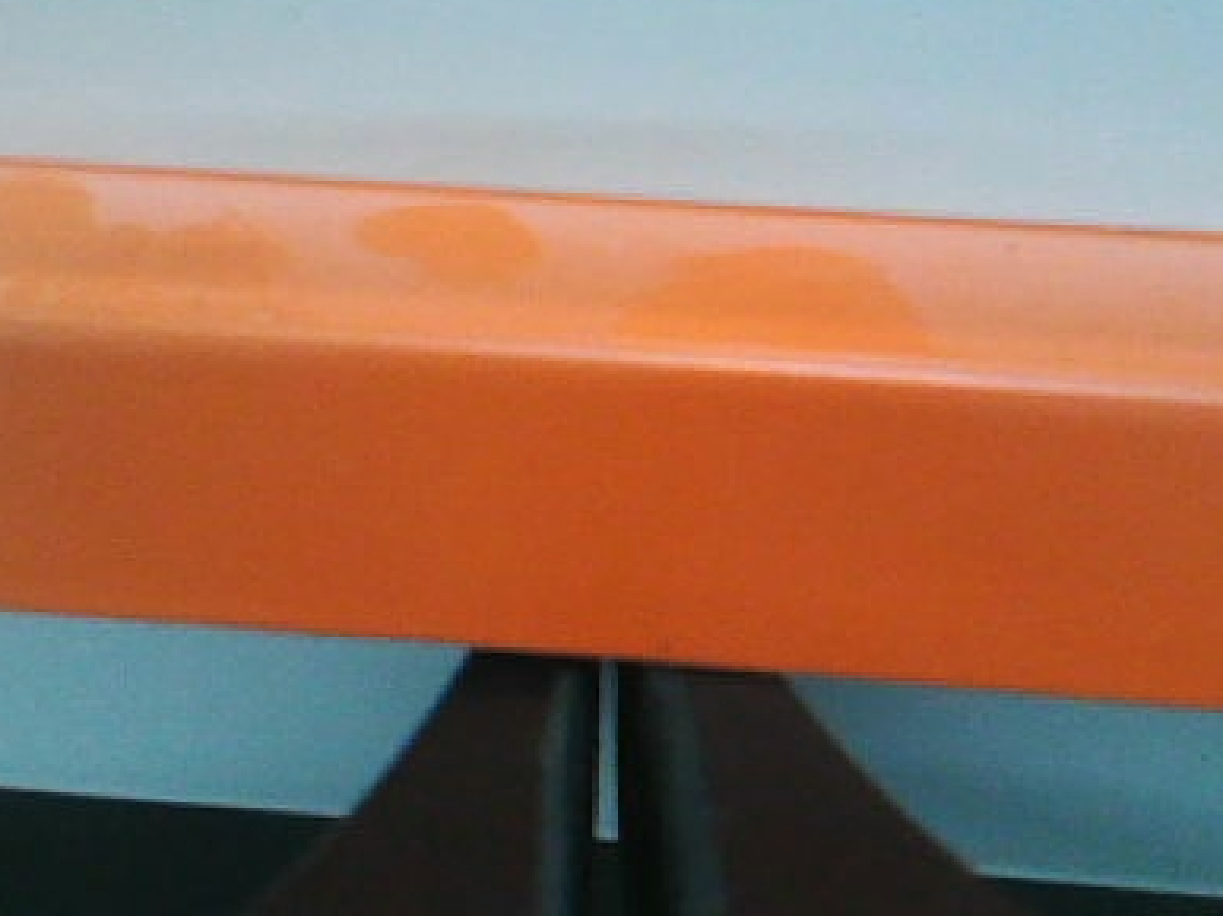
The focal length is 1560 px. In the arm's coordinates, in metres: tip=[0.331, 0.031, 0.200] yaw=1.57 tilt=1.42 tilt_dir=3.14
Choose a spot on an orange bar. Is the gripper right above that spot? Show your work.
Orange bar: pixel (1158, 467)
Spot straight below the gripper: (598, 650)
Error right in the image ≈ 0.031 m
Error up in the image ≈ -0.019 m (as if seen from straight overhead; perspective puts the point's pixel above the landing spot)
Image right, in the arm's axes = (cos(yaw), sin(yaw)) = (cos(1.57), sin(1.57)) = (0.001, 1.000)
Image up, in the arm's axes = (-sin(yaw), cos(yaw)) = (-1.000, 0.001)
Move = error right × image right + error up × image up = 0.031 × (0.001, 1.000) + (-0.019) × (-1.000, 0.001) = (0.019, 0.031) m
Goal = tip + move = (0.331, 0.031) + (0.019, 0.031) = (0.350, 0.062) m
Distance to move = √(0.019² + 0.031²) = 0.036 m
Lined up (within 0.02 m)? 0.036 ≥ 0.02, so no
